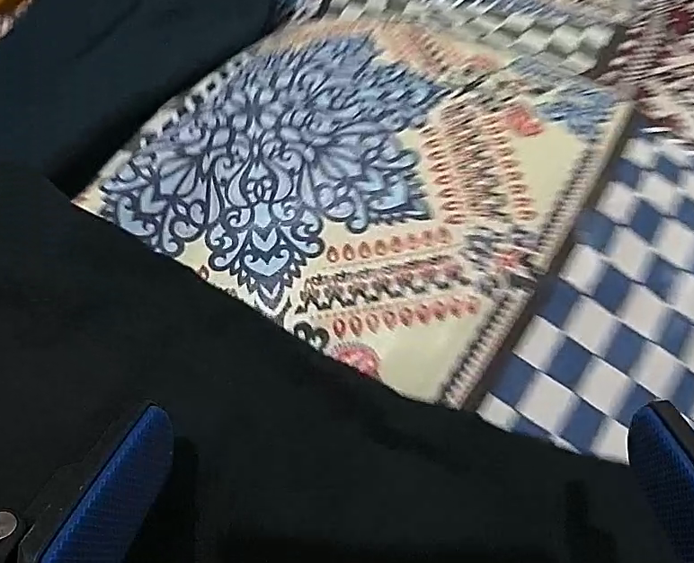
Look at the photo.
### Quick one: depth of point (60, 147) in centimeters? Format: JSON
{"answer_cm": 22.9}

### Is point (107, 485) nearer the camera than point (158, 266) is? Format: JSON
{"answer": true}

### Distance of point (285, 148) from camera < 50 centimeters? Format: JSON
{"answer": true}

